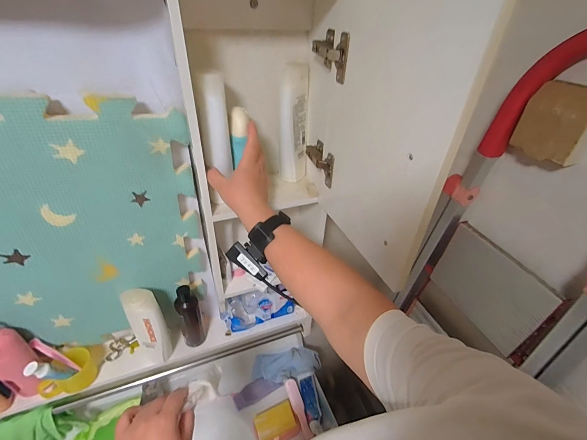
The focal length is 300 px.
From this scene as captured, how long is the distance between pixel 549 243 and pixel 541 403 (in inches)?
19.11

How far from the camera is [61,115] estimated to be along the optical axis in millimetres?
413

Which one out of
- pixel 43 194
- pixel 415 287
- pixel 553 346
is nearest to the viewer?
pixel 43 194

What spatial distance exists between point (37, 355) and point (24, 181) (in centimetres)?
40.1

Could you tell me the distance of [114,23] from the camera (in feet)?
1.316

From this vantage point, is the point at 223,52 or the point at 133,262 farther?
the point at 133,262

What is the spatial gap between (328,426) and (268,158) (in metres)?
0.793

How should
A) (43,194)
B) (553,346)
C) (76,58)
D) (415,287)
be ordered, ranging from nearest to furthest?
(76,58) < (43,194) < (553,346) < (415,287)

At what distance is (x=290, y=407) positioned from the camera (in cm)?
91.9

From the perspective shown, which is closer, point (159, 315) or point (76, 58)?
point (76, 58)

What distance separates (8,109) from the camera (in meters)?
0.379

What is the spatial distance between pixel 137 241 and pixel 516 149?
0.721 m

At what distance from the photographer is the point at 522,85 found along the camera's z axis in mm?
489

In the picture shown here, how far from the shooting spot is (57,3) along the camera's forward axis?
0.371m

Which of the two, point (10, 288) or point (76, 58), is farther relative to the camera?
point (10, 288)

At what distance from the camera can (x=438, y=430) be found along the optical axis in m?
0.210

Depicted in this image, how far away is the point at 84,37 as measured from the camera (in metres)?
0.403

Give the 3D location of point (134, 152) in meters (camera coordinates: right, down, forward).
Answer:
(-0.252, -0.107, 0.475)

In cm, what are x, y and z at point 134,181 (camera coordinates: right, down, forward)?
(-26.9, -6.5, 50.5)

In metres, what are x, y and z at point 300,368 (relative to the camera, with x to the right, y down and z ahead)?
(0.022, 0.505, 1.017)

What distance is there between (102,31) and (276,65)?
26.1 cm

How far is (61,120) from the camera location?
0.411 m

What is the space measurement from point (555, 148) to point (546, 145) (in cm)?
1.5
